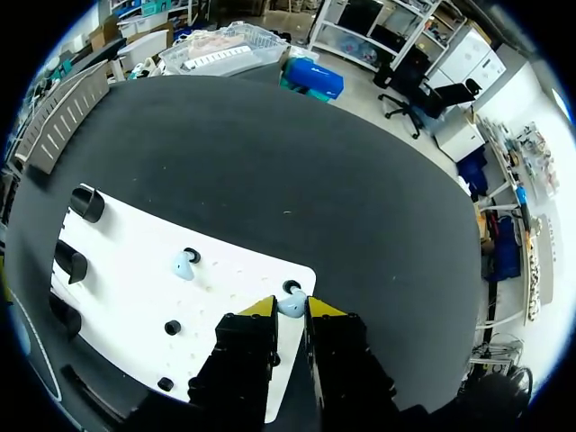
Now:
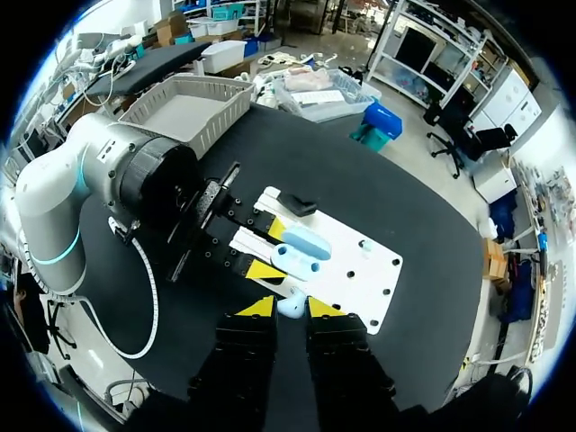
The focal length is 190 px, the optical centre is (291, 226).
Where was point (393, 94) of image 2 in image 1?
[338, 62]
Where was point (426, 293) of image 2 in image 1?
[389, 326]
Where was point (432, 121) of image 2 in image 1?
[383, 83]
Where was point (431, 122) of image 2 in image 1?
[382, 85]
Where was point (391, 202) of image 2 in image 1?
[284, 152]
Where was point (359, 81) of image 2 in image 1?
[285, 40]
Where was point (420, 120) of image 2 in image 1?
[370, 84]
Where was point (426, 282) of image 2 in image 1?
[387, 304]
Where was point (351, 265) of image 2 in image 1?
[176, 305]
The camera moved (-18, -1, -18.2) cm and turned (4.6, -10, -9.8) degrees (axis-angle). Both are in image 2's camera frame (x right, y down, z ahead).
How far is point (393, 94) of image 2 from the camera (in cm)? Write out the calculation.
Same point in image 1: (338, 62)
Lens distortion: too large to triangulate
Depth ≈ 206.0 cm
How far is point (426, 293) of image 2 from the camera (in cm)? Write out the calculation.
Same point in image 1: (389, 326)
Lens distortion: too large to triangulate
Depth ≈ 31.5 cm
